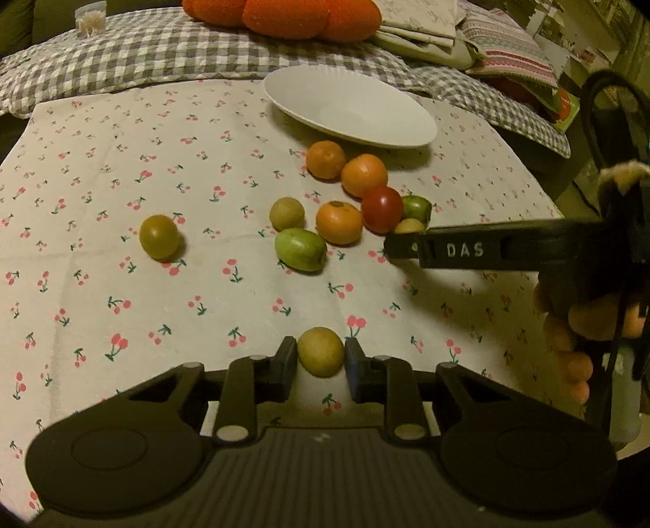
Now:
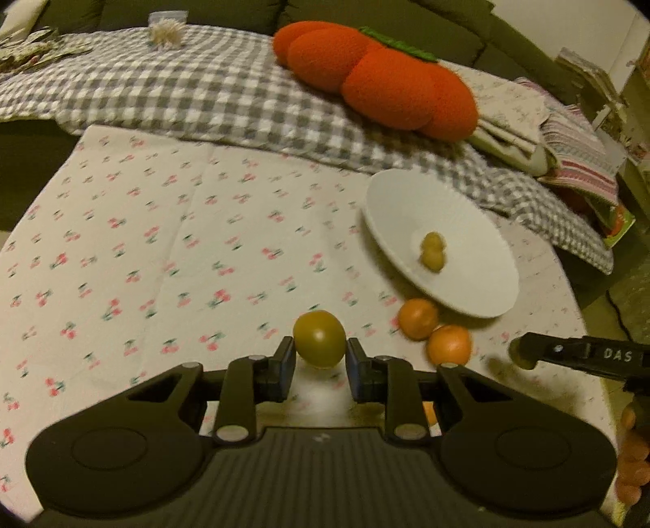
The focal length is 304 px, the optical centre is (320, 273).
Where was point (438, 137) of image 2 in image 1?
[342, 40]
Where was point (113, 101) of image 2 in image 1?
[53, 81]
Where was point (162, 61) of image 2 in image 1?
[90, 41]
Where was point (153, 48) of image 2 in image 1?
[82, 37]
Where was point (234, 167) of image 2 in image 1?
[157, 98]
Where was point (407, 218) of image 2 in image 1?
[314, 99]
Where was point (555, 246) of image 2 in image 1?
[495, 126]
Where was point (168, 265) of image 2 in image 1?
[103, 166]
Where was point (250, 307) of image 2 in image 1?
[169, 175]
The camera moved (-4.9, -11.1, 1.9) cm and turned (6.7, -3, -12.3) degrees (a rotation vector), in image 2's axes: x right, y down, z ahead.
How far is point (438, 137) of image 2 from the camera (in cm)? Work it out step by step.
In image 1: (342, 40)
Lens distortion: too large to triangulate
Depth ≈ 40.4 cm
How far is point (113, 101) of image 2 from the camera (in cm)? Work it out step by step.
In image 1: (53, 81)
Lens distortion: too large to triangulate
Depth ≈ 27.7 cm
